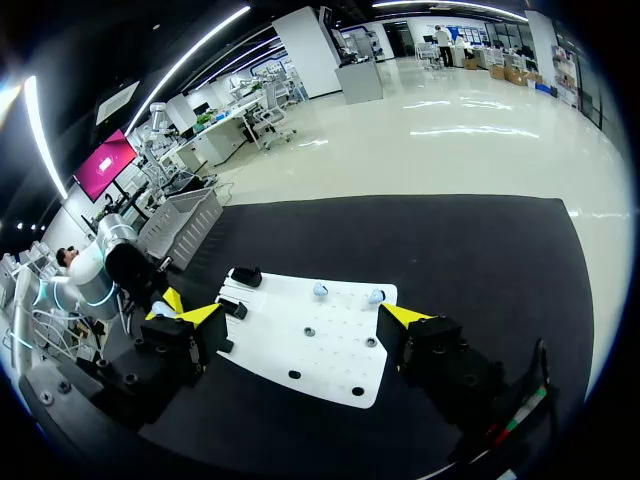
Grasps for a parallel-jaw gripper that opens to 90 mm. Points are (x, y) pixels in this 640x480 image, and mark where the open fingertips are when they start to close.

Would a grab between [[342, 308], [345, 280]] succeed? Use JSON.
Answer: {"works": false, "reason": "misses"}

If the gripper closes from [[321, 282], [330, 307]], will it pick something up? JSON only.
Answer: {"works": true}

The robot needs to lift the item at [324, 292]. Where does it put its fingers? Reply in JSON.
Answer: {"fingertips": [[312, 303], [334, 287]]}

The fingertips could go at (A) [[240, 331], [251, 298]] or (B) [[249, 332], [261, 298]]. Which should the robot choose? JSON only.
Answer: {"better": "A", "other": "slips"}

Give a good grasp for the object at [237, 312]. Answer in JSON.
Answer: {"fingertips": [[237, 327], [254, 301]]}

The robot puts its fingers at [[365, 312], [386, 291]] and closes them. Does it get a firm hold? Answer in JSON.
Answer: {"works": true}

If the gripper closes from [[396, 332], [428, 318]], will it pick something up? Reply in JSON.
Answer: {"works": false, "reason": "misses"}

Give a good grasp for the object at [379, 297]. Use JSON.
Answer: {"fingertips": [[362, 307], [393, 298]]}

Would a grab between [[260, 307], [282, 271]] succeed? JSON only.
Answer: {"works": false, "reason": "misses"}

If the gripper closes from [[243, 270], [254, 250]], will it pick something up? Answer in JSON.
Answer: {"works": false, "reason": "misses"}

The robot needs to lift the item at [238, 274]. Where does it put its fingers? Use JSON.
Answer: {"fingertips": [[247, 294], [253, 268]]}

